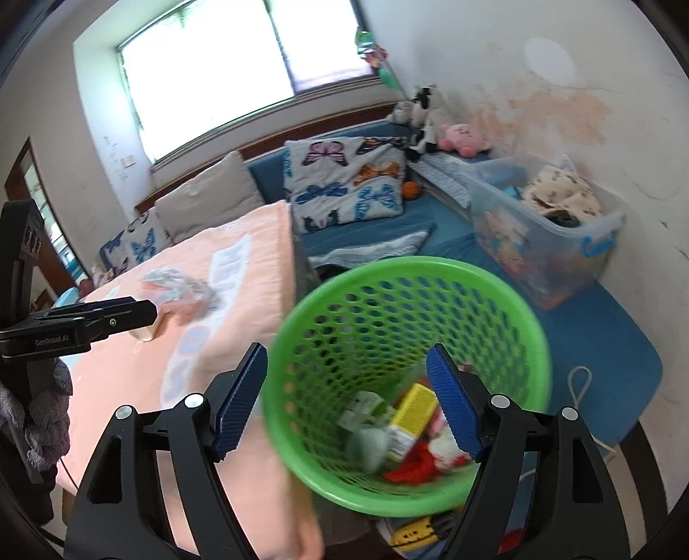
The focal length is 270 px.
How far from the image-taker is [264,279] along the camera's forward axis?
1.242 ft

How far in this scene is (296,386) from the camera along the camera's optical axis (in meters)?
0.255

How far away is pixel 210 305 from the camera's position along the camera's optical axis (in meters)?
0.368

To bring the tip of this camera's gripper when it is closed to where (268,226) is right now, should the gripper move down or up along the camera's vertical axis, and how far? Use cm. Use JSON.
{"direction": "up", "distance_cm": 14.3}

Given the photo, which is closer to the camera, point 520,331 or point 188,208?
point 520,331

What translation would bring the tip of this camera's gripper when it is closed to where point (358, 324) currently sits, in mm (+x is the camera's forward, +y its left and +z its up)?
(220, -14, -26)

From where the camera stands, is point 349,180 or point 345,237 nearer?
point 345,237

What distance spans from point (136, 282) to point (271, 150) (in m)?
1.231

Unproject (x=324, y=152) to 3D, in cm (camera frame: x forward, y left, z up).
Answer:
(115.6, 10.8, 59.3)

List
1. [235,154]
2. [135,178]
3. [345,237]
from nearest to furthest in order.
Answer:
[345,237] → [235,154] → [135,178]

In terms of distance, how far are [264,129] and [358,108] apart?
0.728m

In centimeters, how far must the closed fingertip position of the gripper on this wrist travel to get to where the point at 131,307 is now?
15.0

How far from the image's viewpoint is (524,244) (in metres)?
0.513

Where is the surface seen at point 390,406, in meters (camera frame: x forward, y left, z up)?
(0.339, -0.061, -0.180)

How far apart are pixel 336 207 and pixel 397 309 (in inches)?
34.54

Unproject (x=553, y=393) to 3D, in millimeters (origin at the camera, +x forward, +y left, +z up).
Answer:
(354, -393, -221)

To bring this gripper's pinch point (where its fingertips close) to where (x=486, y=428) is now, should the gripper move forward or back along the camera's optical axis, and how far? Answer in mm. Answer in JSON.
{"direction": "back", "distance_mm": 64}

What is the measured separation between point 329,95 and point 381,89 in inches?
15.97

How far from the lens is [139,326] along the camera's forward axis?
0.142 meters

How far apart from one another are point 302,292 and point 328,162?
93.3 cm

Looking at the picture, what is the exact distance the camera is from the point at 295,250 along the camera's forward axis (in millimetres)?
493

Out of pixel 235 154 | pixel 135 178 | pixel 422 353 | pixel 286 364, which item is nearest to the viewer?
pixel 286 364

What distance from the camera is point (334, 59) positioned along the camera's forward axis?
5.069 feet

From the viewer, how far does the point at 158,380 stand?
26.7 cm

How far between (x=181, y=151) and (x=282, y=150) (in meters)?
1.169

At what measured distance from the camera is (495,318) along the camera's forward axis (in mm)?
260

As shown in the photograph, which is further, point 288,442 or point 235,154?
point 235,154
